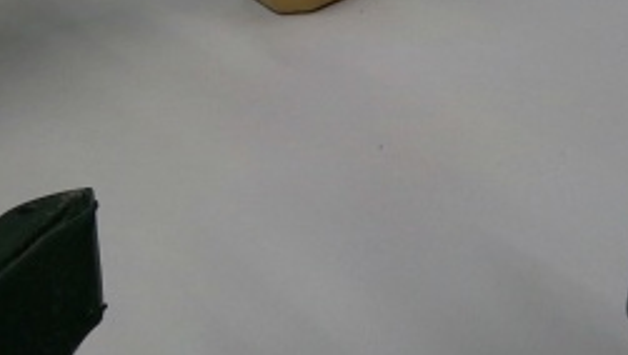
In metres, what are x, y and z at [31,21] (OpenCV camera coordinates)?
(-0.186, -0.103, 0.352)

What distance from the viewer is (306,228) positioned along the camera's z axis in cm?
19.9

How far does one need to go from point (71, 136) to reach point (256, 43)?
105mm

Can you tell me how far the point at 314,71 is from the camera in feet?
0.870

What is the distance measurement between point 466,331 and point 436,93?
11.4 centimetres

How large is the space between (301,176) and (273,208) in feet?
0.062

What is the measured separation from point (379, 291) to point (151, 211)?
97mm

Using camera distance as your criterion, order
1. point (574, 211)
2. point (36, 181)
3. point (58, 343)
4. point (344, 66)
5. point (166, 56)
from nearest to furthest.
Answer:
point (58, 343) < point (574, 211) < point (36, 181) < point (344, 66) < point (166, 56)

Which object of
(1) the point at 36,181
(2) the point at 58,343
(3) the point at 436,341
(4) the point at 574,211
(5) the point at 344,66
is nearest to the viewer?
(2) the point at 58,343

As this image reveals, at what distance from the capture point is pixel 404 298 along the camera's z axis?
0.174 metres

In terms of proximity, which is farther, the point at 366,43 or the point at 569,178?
the point at 366,43

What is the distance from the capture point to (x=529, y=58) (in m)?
0.247

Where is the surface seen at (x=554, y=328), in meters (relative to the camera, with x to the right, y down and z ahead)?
(0.070, 0.044, 0.159)

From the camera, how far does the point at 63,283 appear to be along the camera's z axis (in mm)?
78

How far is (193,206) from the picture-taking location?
0.216m

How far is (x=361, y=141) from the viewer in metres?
0.227

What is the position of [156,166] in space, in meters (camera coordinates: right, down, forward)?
(-0.068, -0.005, 0.235)

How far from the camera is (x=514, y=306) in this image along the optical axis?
166 millimetres

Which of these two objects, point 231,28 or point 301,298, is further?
point 231,28

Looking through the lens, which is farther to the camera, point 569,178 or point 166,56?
point 166,56

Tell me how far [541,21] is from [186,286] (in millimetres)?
208

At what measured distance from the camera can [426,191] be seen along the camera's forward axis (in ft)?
0.664

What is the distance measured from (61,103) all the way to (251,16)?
114 mm
